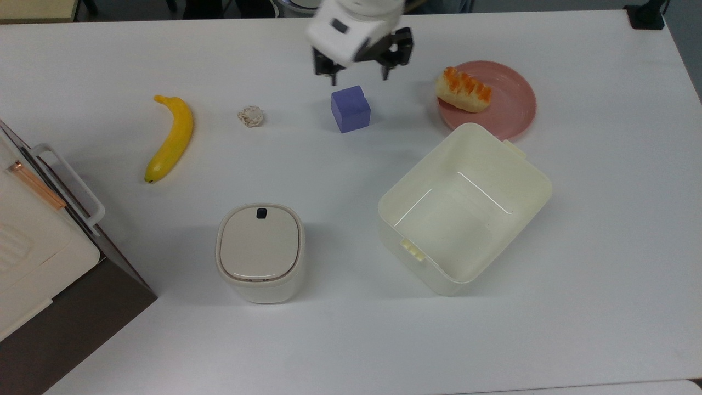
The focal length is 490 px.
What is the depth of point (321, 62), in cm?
69.2
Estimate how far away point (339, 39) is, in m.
0.563
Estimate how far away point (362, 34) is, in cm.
56.1
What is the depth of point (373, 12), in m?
0.551
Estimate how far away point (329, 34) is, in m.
0.565
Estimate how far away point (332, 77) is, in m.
0.745
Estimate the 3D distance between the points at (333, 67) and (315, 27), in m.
0.147
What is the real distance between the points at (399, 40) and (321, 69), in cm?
11.9
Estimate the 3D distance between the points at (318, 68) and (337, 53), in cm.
14.8
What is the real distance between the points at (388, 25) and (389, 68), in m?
0.157
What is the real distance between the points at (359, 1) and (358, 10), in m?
0.015
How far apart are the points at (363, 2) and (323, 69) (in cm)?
19.6
